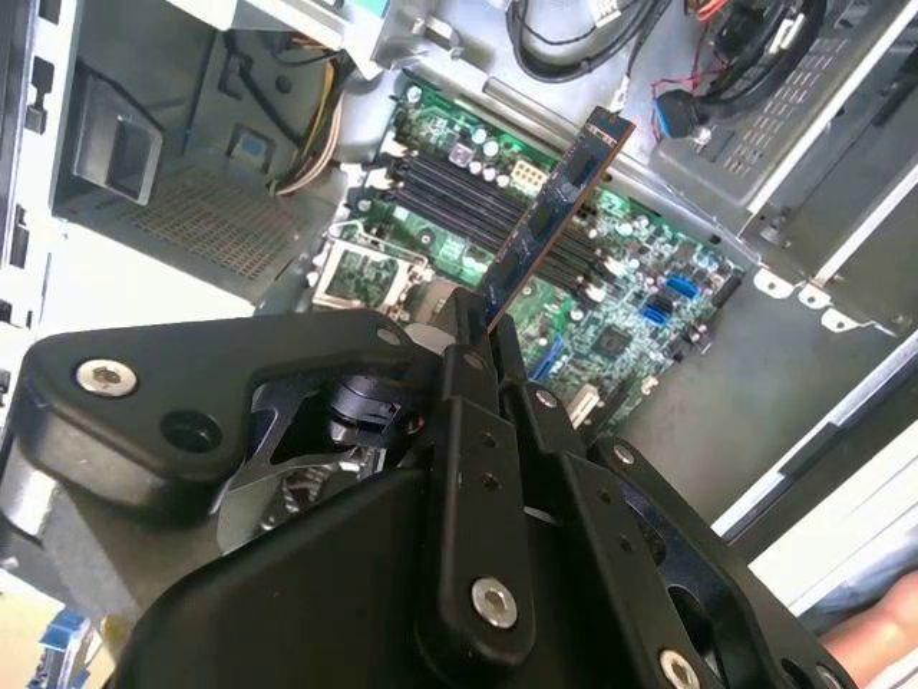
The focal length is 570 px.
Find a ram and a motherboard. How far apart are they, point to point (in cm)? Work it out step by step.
Ram: at (560, 216), depth: about 14.1 cm
Motherboard: at (631, 323), depth: about 38.7 cm
Offset across the image: about 9.5 cm
Depth offset = 38.7 - 14.1 = 24.6 cm
Total distance = sqrt(offset across the image^2 + depth offset^2) = sqrt(9.5^2 + 24.6^2) = 26.4 cm
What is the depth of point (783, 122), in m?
0.23
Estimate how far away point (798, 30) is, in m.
0.23
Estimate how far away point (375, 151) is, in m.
0.35
